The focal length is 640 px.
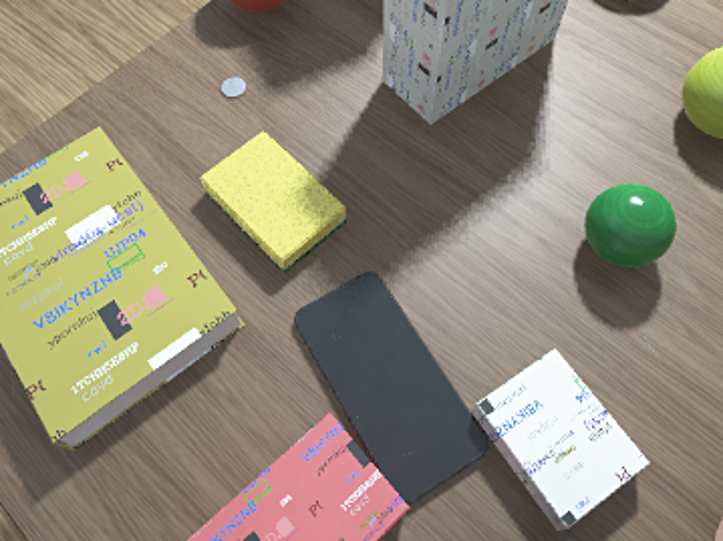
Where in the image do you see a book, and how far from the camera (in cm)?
(87, 286), 45.9 cm

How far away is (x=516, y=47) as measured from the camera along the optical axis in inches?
21.61

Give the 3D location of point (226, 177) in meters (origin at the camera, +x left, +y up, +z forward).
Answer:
(0.109, 0.075, 0.504)

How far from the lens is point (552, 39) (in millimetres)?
588

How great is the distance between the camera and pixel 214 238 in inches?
20.10

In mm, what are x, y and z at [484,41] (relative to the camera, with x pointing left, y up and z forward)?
(-98, 186, 500)

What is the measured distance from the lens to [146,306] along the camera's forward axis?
0.453 m

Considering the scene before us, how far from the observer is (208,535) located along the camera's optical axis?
1.189 ft

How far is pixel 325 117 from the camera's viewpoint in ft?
1.828

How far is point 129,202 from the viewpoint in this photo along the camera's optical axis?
48.7 cm

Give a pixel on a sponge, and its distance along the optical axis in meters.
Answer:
(274,202), 0.495 meters

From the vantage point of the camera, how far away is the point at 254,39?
0.596 meters
